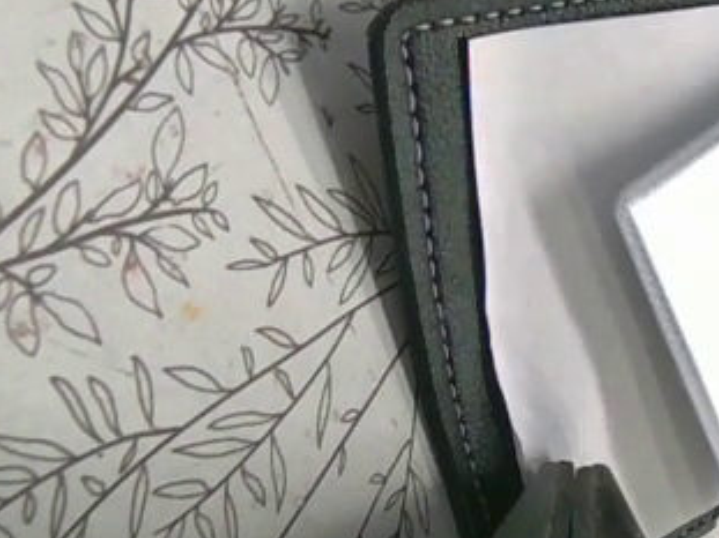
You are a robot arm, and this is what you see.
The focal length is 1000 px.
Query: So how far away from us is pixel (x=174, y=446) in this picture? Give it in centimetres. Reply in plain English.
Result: Along the camera's viewing axis, pixel (x=174, y=446) is 10.2 cm out.
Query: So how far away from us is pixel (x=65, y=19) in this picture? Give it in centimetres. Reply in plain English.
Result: Along the camera's viewing axis, pixel (x=65, y=19) is 9.7 cm out.
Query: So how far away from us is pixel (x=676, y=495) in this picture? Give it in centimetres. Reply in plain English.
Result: Along the camera's viewing axis, pixel (x=676, y=495) is 16.0 cm out.
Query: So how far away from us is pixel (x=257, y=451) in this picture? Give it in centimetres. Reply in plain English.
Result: Along the camera's viewing axis, pixel (x=257, y=451) is 11.0 cm out.
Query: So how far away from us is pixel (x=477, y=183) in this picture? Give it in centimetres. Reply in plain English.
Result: Along the camera's viewing axis, pixel (x=477, y=183) is 12.7 cm out.
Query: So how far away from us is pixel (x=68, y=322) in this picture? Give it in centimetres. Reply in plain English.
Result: Along the camera's viewing axis, pixel (x=68, y=322) is 9.5 cm out.
